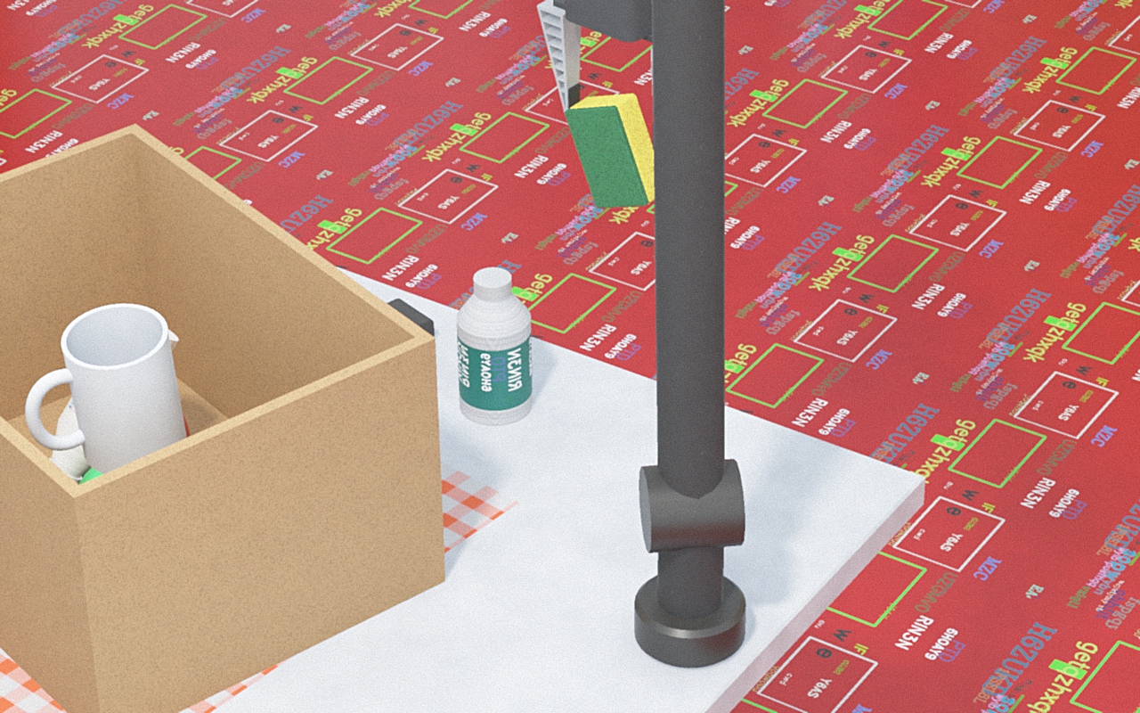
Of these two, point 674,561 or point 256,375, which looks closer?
point 674,561

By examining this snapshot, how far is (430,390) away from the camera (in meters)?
2.267

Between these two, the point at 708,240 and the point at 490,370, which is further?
the point at 490,370

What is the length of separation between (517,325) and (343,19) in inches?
79.21

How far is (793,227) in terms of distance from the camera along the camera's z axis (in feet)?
12.999

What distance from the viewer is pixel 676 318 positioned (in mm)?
2153

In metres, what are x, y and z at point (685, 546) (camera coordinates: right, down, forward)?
(0.082, 0.135, 2.233)

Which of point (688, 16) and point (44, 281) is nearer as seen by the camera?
point (688, 16)

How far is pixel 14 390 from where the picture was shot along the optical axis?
8.317ft

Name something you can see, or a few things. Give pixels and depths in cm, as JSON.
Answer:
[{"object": "mug", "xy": [115, 388], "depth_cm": 217.6}, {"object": "bottle", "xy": [494, 352], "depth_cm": 249.7}]

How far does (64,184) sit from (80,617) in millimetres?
449

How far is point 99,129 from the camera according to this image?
4185mm

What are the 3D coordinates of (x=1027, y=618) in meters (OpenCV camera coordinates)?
(0.481, 0.276, 3.309)

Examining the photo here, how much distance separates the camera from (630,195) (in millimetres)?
2523

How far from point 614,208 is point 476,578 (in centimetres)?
167.5

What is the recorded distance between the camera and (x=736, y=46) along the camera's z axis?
4358 millimetres

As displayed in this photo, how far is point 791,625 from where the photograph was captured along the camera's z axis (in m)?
2.334

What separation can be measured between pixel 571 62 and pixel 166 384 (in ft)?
1.621
